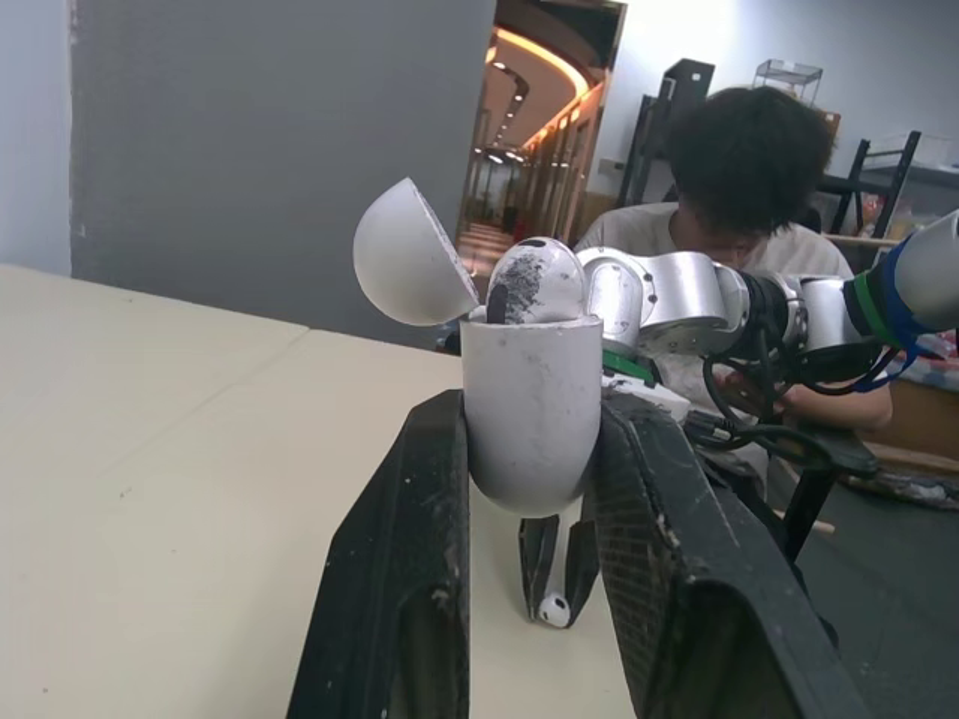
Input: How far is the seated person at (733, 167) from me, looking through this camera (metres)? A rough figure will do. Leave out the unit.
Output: 0.80
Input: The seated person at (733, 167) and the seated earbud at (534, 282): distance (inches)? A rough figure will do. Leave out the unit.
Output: 33
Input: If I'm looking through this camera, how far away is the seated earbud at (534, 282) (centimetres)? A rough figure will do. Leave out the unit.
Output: 8
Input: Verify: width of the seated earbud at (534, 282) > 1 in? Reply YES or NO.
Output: NO
